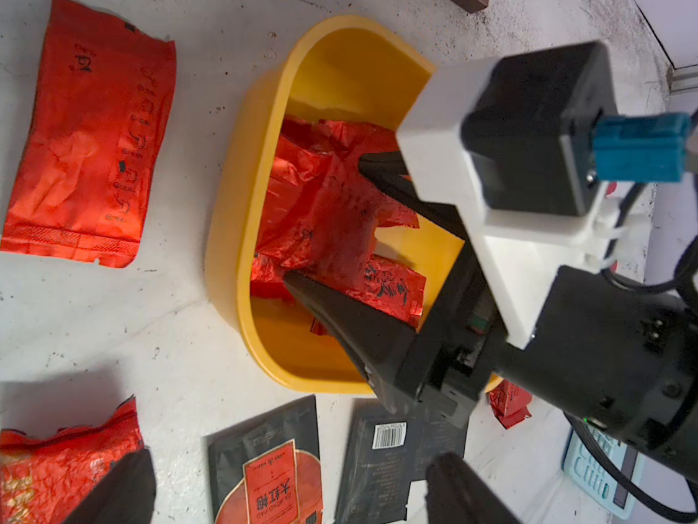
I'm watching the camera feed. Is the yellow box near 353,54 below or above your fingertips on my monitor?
above
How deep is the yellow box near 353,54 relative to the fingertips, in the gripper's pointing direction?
16 cm
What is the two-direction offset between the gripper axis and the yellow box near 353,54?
right 3 cm and up 7 cm
